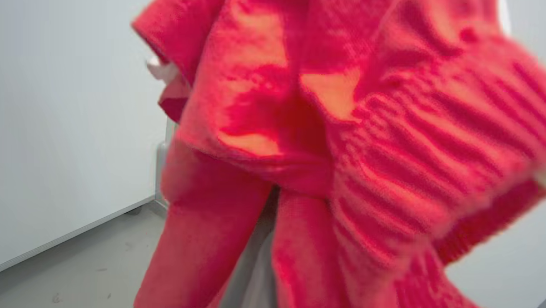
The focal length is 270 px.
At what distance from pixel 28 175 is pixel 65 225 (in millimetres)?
161

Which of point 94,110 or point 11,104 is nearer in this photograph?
point 11,104

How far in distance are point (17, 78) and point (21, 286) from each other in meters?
0.45

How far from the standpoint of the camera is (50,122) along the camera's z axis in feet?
1.63

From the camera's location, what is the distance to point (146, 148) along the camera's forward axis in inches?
28.04

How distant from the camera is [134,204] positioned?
29.97 inches

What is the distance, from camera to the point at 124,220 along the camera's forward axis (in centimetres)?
81.7

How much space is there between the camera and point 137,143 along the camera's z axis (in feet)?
2.22

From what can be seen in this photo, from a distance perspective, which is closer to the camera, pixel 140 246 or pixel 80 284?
pixel 80 284

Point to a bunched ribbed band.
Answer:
(406,161)

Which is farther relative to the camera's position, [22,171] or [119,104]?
[119,104]

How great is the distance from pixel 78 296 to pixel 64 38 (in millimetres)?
527

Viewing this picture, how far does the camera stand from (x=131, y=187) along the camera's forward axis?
0.73 metres

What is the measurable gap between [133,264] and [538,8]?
984 mm

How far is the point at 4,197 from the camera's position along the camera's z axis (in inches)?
19.11

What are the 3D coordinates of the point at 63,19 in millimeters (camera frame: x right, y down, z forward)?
(-337, -215, 439)

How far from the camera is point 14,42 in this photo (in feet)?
1.32

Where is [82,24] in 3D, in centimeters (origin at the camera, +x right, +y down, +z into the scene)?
(-32.3, -21.9, 46.4)
